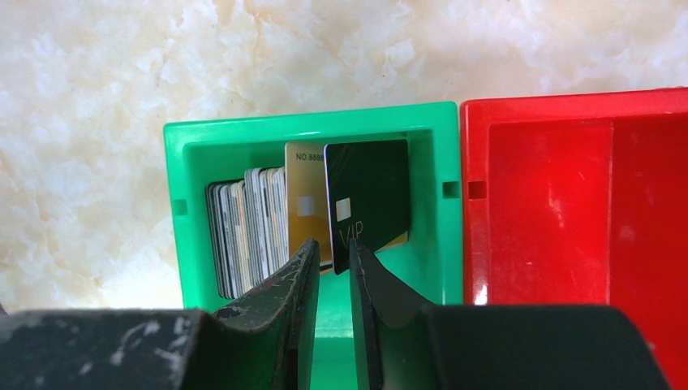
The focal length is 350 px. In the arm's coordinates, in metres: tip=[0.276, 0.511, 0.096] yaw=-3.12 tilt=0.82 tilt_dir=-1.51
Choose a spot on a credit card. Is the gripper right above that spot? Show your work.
Credit card: at (366, 166)
Where the gripper would land: (334, 245)
Error right in the picture: about 0.014 m
Error up in the picture: about 0.034 m
Picture right, in the arm's axes = (cos(yaw), sin(yaw)) = (cos(-3.12), sin(-3.12)) = (-1.000, -0.022)
Picture up, in the arm's axes = (-sin(yaw), cos(yaw)) = (0.022, -1.000)
Move = error right * picture right + error up * picture up = 0.014 * (-1.000, -0.022) + 0.034 * (0.022, -1.000) = (-0.013, -0.034) m
New position = tip + move = (0.276, 0.511) + (-0.013, -0.034) = (0.263, 0.477) m
Distance to move = sqrt((-0.013)^2 + (-0.034)^2) = 0.036 m
Lined up (within 0.02 m)? 0.036 >= 0.02, so no
